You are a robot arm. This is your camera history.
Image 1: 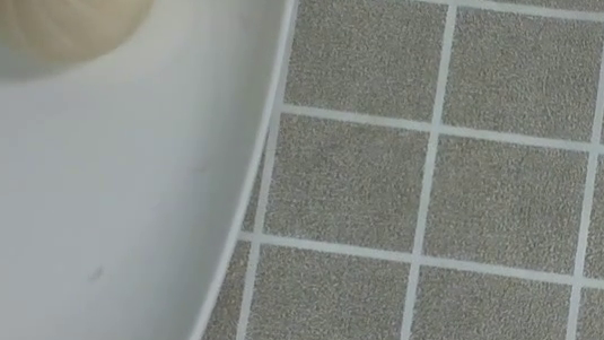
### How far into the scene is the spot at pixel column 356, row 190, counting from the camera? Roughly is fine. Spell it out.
Thirty-one centimetres.

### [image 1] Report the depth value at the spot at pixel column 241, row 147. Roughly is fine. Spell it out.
Thirty-one centimetres.

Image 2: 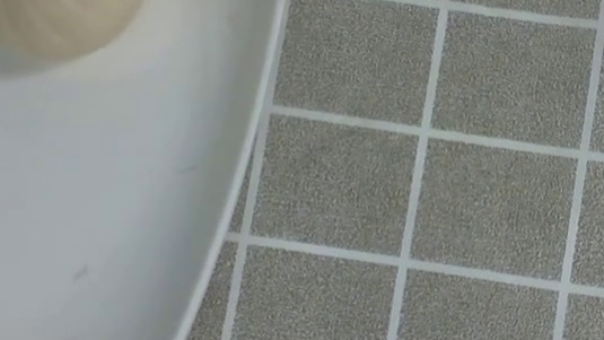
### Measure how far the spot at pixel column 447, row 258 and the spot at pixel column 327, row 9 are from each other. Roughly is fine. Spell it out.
Nine centimetres.

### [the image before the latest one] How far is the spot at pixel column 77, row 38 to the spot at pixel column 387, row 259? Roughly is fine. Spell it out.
Eleven centimetres.

